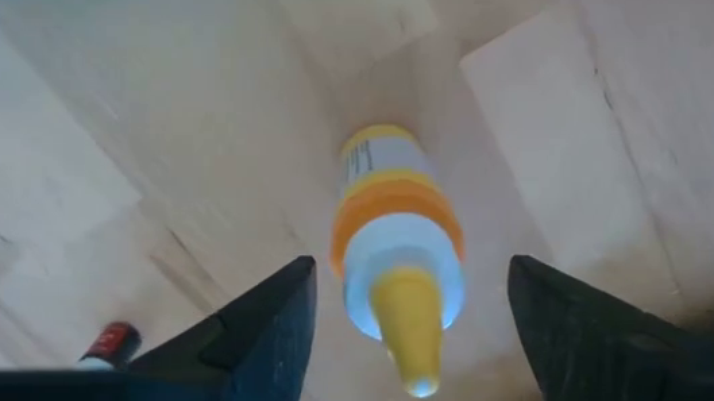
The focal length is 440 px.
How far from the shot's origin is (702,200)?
18.3 cm

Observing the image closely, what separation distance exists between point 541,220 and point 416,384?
0.135 m

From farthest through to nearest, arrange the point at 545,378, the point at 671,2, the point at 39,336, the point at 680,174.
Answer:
1. the point at 39,336
2. the point at 680,174
3. the point at 671,2
4. the point at 545,378

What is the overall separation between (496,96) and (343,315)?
11.8 cm

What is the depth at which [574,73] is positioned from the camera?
0.546 ft

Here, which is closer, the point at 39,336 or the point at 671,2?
the point at 671,2

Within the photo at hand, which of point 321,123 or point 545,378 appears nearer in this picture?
point 545,378

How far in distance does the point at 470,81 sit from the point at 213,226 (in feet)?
0.402

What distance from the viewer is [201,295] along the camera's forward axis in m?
0.205

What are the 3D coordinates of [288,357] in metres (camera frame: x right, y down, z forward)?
(-0.013, 0.030, 0.085)

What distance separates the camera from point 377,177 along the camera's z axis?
0.119 m

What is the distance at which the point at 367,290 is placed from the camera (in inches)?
3.58

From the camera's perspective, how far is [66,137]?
0.590 ft

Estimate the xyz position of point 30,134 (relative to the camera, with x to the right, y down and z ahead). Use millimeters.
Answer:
(-133, -27, 180)

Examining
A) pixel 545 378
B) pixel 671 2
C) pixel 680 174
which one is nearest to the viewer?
pixel 545 378

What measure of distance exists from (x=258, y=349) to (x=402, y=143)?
0.333ft

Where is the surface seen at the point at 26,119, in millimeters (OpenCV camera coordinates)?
(-133, -33, 178)

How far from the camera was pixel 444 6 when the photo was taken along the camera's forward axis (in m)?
0.159

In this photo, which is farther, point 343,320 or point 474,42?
point 343,320

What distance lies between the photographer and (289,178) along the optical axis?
0.604ft

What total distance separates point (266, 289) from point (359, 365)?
0.152m

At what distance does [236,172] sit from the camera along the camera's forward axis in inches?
7.23
